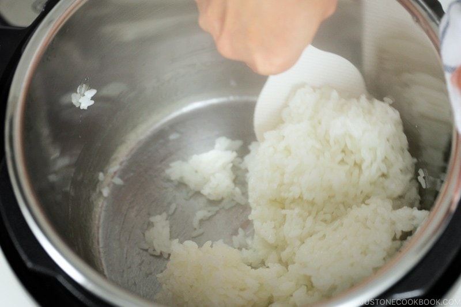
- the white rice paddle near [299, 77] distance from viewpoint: 453 millimeters
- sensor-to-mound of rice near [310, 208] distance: 416 millimeters
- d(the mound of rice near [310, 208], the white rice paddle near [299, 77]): 85 millimeters
